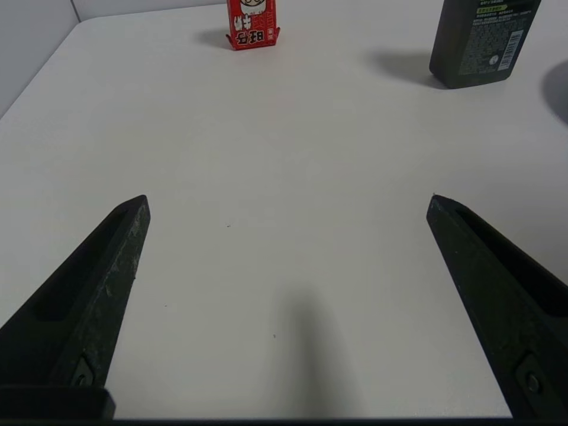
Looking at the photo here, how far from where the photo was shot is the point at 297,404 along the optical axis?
0.156 meters

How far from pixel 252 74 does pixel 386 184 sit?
0.638 ft

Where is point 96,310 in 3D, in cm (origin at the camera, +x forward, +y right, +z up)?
(7.8, -4.0, -2.1)

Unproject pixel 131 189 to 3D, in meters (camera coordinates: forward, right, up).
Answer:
(0.256, -0.105, 0.016)

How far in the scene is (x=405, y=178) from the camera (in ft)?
0.827

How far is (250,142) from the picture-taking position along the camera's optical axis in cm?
28.9

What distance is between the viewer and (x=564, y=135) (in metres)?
0.277

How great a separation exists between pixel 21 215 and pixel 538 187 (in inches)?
13.04

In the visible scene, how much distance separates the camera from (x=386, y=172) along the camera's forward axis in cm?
25.7

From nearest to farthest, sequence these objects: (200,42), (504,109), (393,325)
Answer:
(393,325), (504,109), (200,42)

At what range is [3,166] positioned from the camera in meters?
0.284

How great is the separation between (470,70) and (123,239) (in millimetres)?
321

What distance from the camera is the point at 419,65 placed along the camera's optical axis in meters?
0.364

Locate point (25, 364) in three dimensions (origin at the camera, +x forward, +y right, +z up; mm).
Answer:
(60, -43, -25)

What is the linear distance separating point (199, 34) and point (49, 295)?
1.482 ft

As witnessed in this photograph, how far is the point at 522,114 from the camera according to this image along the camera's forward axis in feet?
0.975

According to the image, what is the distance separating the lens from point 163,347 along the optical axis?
17.5 cm

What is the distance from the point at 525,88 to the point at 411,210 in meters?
0.184

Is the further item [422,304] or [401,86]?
[401,86]

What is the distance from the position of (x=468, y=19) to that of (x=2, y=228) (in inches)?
14.17

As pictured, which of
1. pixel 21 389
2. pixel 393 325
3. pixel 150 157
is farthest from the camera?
pixel 150 157

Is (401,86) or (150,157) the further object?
(401,86)
